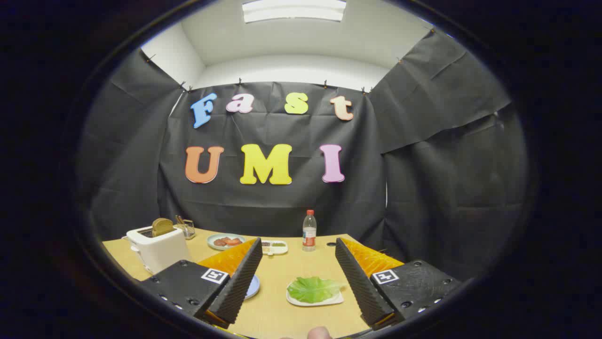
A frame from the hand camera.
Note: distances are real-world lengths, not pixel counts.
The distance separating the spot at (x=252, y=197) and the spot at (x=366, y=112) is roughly 119.4 centimeters.
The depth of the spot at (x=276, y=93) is 111.7 centimeters.
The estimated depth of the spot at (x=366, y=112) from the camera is 113.3 centimeters.
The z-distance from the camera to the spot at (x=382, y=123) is 103.6 centimeters.
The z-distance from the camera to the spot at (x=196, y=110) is 97.2 centimeters.
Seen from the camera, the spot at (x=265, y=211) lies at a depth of 95.6 centimeters.
